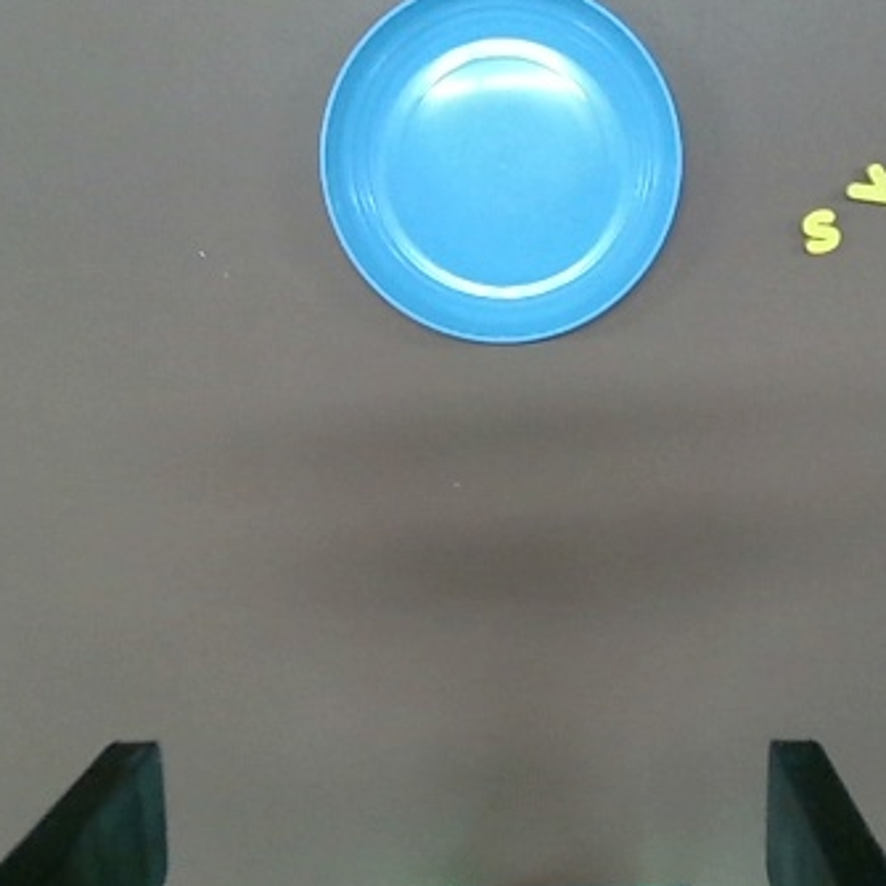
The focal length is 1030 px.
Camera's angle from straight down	18 deg
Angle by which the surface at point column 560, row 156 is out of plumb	89 deg
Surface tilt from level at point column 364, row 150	21 deg
